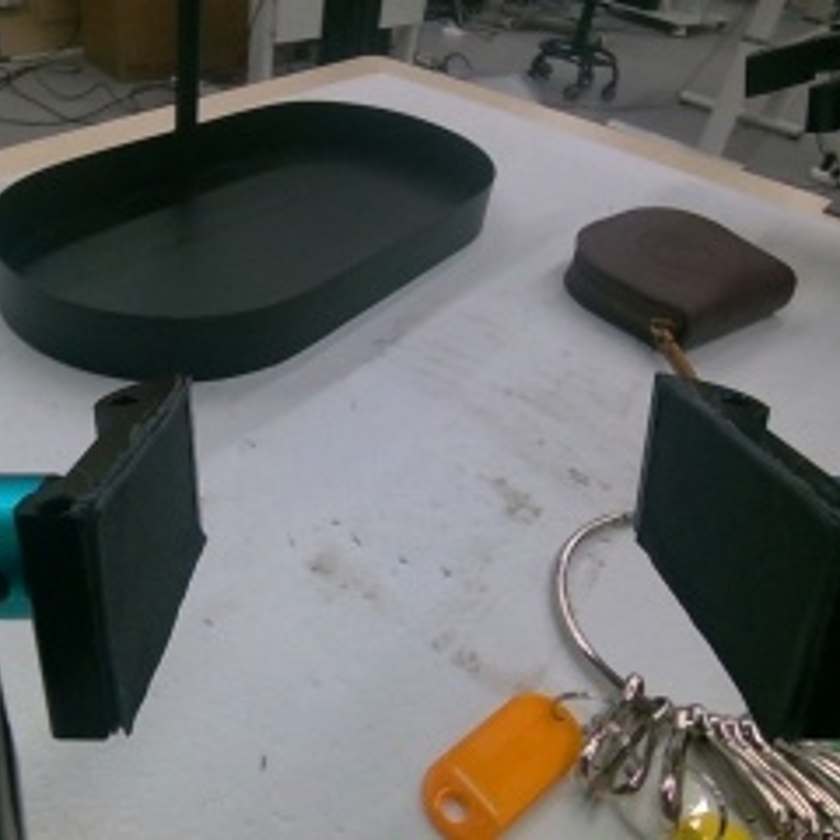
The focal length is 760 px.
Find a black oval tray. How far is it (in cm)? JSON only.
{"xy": [201, 243], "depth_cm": 37.8}
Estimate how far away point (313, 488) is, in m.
0.26
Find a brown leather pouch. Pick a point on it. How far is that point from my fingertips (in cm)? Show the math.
Where the fingertips would meet: at (423, 461), depth ~ 11.2 cm
Brown leather pouch: at (666, 274), depth ~ 36.4 cm
Forward = object depth - fingertip depth = 36.4 - 11.2 = 25.2 cm
Right of the fingertips ~ 14.2 cm
Down from the fingertips ~ -7.5 cm
Straight-line distance = sqrt(forward**2 + right**2 + down**2) = sqrt(25.2**2 + 14.2**2 + (-7.5)**2) = 29.9 cm
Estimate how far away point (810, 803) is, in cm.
19.0
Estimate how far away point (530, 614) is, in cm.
22.8
